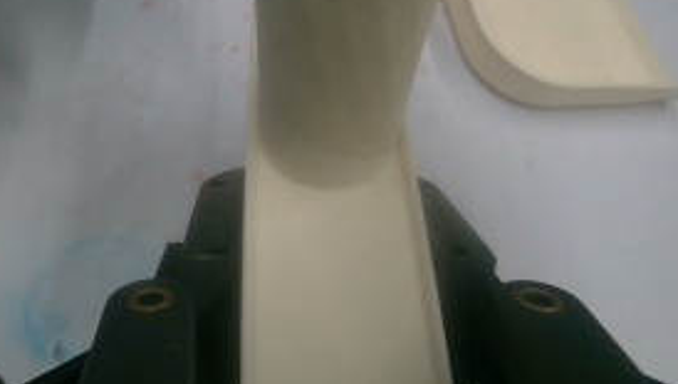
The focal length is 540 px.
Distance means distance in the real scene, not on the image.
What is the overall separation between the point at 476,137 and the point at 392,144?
13.4 centimetres

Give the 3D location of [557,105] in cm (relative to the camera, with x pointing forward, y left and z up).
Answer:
(23.8, -9.0, 3.6)

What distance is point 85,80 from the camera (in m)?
0.18

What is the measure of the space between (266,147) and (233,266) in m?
0.02

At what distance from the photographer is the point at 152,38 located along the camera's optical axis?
0.20m

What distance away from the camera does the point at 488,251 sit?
90mm

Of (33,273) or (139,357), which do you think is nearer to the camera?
(139,357)

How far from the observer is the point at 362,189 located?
9.2cm

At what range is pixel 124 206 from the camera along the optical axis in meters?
0.17

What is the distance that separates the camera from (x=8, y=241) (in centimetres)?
15.2

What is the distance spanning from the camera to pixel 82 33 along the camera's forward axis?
0.614ft

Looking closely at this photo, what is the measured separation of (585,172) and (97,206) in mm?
189

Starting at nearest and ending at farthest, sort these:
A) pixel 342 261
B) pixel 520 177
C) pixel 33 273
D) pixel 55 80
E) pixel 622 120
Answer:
pixel 342 261
pixel 33 273
pixel 55 80
pixel 520 177
pixel 622 120

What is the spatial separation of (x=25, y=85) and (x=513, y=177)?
0.18 metres

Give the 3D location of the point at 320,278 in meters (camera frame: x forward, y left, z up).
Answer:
(0.080, 0.003, -0.013)

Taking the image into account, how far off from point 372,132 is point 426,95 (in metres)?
0.14

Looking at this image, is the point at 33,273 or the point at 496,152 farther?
the point at 496,152

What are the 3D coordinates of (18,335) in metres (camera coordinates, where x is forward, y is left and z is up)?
(0.144, 0.092, -0.041)

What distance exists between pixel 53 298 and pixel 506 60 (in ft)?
0.60

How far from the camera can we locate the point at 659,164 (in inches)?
9.69

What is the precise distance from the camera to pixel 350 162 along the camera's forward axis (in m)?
0.09

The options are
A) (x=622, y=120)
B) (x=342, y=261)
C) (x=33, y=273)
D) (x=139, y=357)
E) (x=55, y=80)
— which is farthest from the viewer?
(x=622, y=120)

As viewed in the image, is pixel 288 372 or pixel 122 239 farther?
pixel 122 239
